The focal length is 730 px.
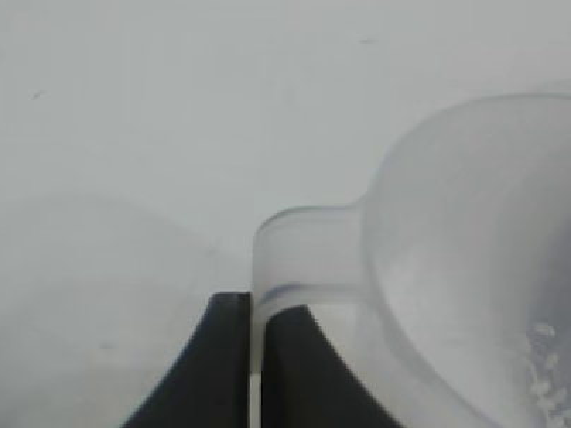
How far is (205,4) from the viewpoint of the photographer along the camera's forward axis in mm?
337

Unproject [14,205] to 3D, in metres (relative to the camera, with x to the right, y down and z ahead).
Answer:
(-0.091, -0.003, 0.243)

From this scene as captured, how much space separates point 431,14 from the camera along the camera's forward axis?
13.99 inches

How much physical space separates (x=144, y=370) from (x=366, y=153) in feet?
0.403

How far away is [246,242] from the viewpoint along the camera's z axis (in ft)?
0.806

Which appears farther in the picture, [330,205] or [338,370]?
[330,205]

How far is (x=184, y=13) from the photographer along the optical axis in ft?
1.084

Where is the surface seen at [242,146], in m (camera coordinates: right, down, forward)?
(-0.016, -0.026, 0.277)

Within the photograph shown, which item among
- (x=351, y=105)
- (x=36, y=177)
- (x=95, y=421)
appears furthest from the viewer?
(x=351, y=105)

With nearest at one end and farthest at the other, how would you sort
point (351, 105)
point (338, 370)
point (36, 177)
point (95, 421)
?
1. point (338, 370)
2. point (95, 421)
3. point (36, 177)
4. point (351, 105)

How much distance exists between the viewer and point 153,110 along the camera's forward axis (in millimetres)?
284

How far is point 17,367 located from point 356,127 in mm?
156

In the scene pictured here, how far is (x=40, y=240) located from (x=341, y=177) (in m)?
0.109

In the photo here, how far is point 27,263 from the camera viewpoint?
0.752ft

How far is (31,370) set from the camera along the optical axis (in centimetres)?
20.6

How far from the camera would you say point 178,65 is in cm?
30.5

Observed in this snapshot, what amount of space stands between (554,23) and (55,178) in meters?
0.255

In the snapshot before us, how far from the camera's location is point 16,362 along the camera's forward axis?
0.679ft

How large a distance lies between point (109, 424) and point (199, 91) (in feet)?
0.472

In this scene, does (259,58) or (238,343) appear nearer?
(238,343)

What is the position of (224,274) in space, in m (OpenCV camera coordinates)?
(-0.020, 0.020, 0.236)
